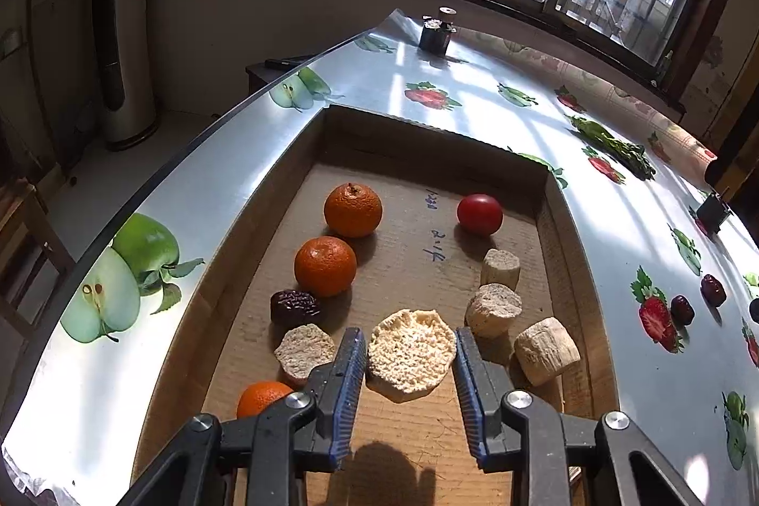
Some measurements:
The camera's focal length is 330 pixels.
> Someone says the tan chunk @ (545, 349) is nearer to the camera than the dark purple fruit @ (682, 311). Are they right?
Yes.
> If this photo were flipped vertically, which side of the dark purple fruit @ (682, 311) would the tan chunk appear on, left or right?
Left.
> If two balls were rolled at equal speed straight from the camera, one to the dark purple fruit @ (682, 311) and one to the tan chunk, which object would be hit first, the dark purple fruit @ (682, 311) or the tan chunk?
The tan chunk.
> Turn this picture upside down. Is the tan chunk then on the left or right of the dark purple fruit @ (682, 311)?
Right.
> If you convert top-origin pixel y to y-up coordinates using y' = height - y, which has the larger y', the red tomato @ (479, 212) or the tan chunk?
The red tomato.
